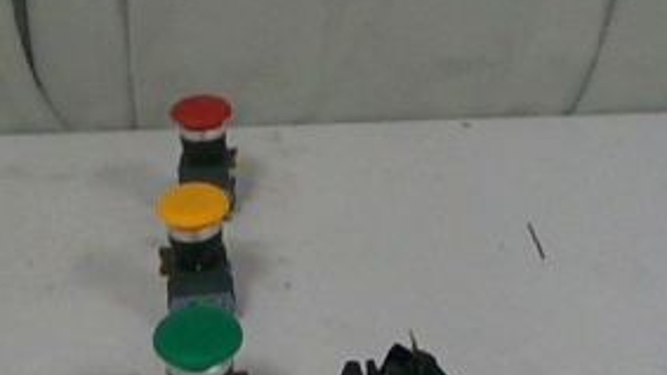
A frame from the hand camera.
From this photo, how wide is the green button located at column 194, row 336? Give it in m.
0.037 m
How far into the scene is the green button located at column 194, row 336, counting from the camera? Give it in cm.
39.5 cm
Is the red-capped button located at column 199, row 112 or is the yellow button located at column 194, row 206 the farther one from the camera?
The red-capped button
